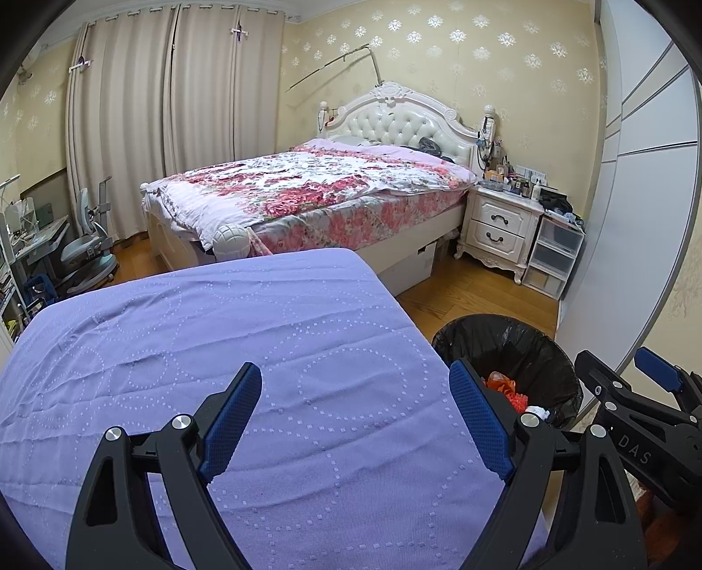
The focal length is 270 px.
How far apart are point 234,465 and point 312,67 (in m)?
3.48

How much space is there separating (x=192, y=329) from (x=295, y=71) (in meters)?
3.52

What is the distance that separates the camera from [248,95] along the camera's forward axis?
232.5 centimetres

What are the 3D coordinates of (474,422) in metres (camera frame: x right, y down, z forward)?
(0.045, 0.050, 0.082)

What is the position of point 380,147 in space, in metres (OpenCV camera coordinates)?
(0.229, -1.091, 1.948)

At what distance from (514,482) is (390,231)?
110.8 cm

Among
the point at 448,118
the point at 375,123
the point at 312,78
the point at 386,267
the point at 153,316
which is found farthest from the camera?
the point at 312,78

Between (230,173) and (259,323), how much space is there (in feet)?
4.37

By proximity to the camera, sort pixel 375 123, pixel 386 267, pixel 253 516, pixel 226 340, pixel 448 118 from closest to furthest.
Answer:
pixel 253 516 → pixel 226 340 → pixel 386 267 → pixel 448 118 → pixel 375 123

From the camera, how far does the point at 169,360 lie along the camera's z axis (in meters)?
0.25

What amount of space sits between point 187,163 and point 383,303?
9.290ft

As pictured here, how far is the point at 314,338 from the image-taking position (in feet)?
0.96

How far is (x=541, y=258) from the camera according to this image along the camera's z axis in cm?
147.3

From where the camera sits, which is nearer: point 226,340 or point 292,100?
point 226,340

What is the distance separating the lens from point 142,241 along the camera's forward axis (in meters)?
2.13

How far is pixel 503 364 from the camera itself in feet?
1.38

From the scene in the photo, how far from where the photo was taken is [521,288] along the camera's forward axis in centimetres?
157.2

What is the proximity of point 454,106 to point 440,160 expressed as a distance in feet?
2.31

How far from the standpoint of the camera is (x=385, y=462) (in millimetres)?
175

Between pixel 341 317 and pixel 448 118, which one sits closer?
pixel 341 317

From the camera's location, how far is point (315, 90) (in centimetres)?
255.1

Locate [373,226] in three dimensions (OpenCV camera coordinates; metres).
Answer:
(0.084, -0.221, 1.009)
